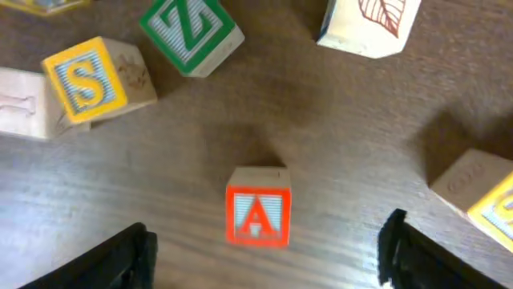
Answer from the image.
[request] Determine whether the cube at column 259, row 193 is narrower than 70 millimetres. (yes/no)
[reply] yes
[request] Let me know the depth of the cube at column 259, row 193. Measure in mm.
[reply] 119
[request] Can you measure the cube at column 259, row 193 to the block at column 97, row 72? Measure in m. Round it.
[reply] 0.09
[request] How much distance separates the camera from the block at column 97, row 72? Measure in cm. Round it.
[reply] 11
